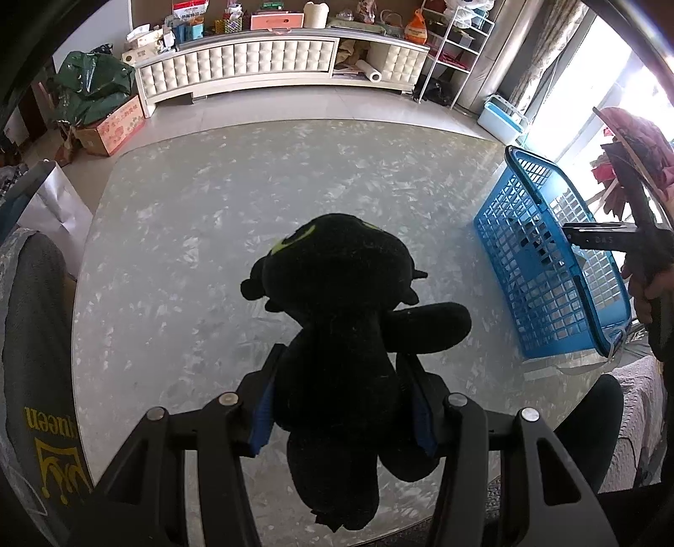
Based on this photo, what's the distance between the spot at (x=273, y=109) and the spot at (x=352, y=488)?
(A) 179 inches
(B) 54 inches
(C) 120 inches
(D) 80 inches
B
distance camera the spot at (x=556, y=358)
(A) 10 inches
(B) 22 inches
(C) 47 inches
A
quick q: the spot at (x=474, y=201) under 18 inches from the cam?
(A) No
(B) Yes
B
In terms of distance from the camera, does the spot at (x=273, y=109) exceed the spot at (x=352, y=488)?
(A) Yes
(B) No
A
